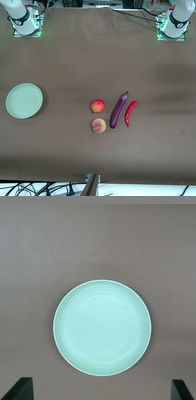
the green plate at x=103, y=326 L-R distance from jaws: Left: 0.024 metres.
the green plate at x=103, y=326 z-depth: 0.560 metres.
